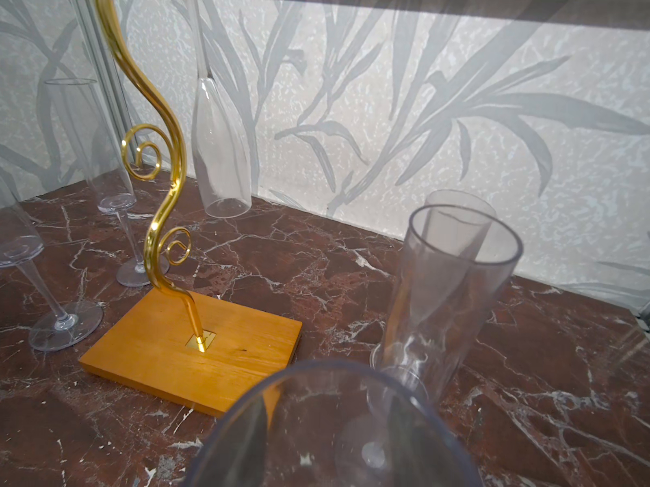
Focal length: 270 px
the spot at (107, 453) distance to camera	24.6 centimeters
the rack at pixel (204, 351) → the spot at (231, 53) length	53.4 centimeters
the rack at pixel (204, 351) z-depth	31.1 centimeters
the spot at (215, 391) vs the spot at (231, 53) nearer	the spot at (215, 391)
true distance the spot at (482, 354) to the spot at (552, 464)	11.6 centimeters
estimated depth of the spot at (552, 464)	27.0 centimeters
